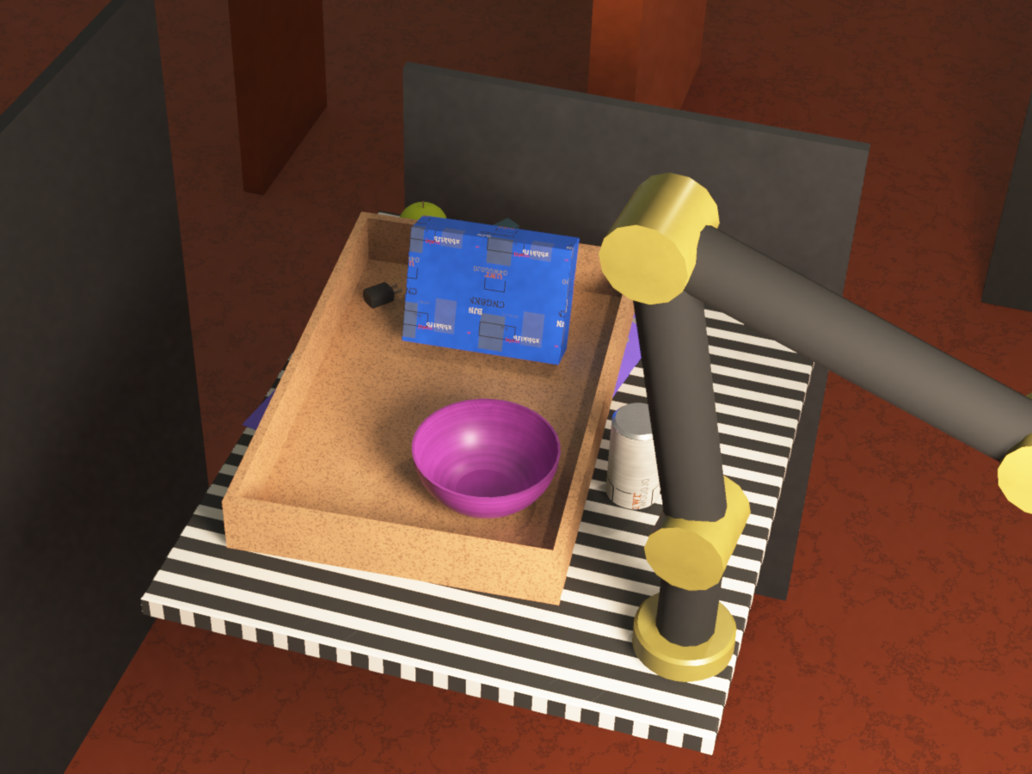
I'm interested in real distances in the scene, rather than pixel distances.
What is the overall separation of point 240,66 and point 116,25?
1371mm

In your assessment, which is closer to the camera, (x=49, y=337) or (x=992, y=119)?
(x=49, y=337)

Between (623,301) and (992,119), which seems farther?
(992,119)

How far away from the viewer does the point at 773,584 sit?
3128 millimetres

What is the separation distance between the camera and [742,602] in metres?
2.098

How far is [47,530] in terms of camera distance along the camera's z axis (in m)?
2.585

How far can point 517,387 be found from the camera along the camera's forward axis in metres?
2.373

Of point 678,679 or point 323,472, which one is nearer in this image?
point 678,679

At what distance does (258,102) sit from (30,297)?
1574 mm

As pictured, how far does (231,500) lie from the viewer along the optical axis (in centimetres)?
209.4

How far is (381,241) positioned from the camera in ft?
8.371

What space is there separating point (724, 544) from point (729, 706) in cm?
114.8

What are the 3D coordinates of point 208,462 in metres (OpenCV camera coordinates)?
(-0.572, 0.140, 3.369)

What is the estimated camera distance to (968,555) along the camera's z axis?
3241 millimetres

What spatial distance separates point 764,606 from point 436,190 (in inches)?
36.99

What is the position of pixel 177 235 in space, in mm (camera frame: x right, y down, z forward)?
(-527, -237, 2821)

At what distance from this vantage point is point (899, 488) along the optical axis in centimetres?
337.0
